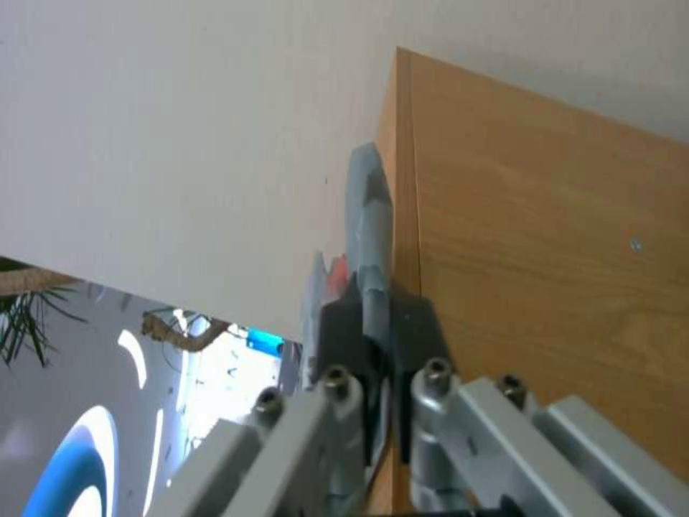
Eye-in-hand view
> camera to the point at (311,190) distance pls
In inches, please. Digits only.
17.6
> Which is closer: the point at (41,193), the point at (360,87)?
point at (360,87)
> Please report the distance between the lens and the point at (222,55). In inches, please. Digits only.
14.5
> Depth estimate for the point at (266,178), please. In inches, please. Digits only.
17.5
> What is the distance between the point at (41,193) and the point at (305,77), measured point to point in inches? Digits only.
16.2
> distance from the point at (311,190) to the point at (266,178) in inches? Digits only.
2.2
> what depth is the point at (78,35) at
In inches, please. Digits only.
14.6
